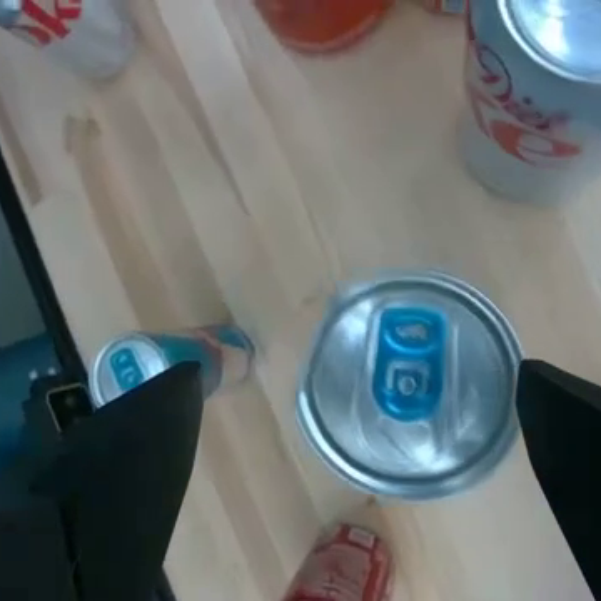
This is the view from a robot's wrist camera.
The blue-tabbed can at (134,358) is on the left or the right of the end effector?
left
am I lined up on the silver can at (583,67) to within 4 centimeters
Nope
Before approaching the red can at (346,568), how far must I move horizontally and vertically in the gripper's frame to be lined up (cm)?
right by 0.3, down by 22.1
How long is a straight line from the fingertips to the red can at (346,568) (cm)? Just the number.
27.4
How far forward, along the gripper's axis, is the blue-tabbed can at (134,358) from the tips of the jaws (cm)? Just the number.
17.5
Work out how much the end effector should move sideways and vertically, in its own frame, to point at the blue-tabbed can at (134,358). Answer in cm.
left by 11.7, down by 8.1
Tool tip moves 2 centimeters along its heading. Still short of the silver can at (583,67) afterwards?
Yep
